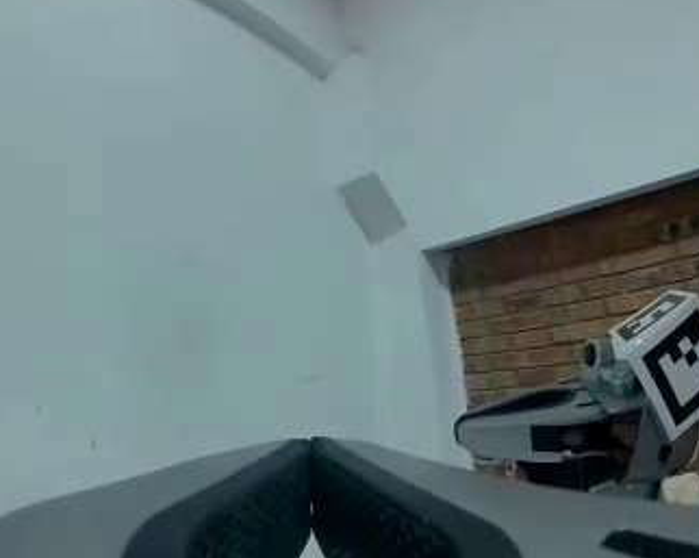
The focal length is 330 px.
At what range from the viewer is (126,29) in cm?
53.3

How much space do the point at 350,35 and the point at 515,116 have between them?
2.910 feet

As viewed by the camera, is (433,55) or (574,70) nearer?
(574,70)

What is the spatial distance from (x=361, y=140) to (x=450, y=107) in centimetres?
37.0

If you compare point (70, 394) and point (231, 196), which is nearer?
point (70, 394)

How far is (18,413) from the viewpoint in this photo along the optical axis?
1.005 feet

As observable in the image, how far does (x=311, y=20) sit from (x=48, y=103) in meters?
1.012

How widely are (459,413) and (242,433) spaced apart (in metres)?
0.762

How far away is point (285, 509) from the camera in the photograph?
8.8 cm

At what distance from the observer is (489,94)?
3.576 ft

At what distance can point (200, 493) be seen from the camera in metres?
0.064

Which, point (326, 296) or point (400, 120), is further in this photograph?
point (400, 120)

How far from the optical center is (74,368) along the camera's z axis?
0.386m

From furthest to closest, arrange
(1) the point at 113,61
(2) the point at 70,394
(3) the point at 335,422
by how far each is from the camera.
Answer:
(3) the point at 335,422, (1) the point at 113,61, (2) the point at 70,394

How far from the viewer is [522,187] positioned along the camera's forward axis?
995 millimetres

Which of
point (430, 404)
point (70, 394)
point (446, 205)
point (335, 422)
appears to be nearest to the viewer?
point (70, 394)

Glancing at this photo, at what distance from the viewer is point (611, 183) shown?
2.755ft

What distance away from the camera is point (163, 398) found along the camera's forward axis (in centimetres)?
48.8

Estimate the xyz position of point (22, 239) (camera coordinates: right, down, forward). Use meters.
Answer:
(-0.488, -0.062, 0.354)

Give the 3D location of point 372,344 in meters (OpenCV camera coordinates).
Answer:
(0.073, 0.203, 1.010)

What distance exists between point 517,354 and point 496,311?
0.165m

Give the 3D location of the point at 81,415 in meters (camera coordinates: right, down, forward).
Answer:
(-0.400, 0.209, 0.377)

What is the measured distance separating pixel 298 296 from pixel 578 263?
34.98 inches
